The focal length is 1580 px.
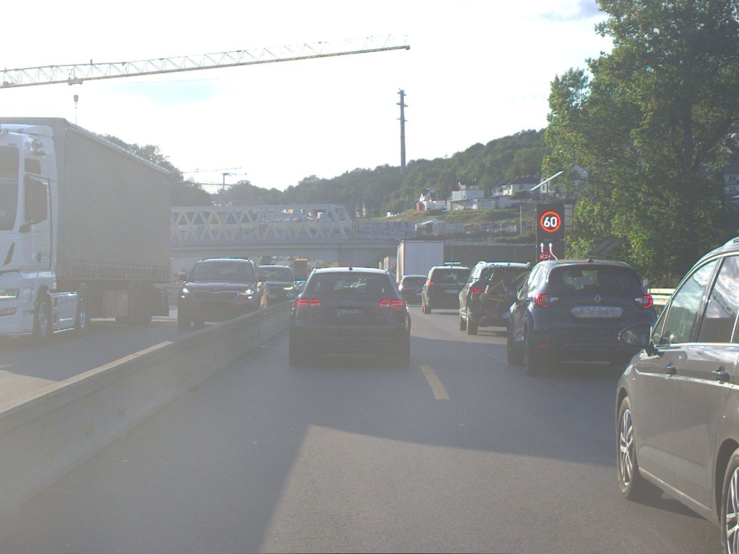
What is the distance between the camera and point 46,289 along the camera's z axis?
26.8 metres

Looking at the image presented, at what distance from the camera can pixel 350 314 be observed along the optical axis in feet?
69.4

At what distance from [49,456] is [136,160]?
25577 millimetres

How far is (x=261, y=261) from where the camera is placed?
126 ft

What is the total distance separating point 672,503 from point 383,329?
11894 millimetres

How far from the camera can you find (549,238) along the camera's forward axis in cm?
7549

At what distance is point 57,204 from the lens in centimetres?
2674

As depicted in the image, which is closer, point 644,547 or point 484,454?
point 644,547

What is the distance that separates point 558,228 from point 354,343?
182 ft

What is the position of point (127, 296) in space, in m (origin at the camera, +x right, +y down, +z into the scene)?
(-5.24, 0.41, 34.23)

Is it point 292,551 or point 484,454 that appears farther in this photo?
point 484,454

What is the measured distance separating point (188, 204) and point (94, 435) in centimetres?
3171

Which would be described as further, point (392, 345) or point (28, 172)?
point (28, 172)

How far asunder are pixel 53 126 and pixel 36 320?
4486 mm

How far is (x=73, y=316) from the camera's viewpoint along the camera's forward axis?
93.2ft

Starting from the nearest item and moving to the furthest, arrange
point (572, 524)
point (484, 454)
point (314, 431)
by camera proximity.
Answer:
point (572, 524) < point (484, 454) < point (314, 431)

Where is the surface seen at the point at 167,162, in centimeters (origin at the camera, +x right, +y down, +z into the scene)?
(-501, -283, 3929)

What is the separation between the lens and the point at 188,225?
4301 cm

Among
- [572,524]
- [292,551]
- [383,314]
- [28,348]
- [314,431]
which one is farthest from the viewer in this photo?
[28,348]

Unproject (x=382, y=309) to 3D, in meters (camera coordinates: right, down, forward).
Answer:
(0.17, 0.42, 21.04)

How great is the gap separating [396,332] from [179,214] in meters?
20.9

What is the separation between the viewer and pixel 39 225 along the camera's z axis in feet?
87.4

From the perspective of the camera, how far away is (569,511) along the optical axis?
9513 mm
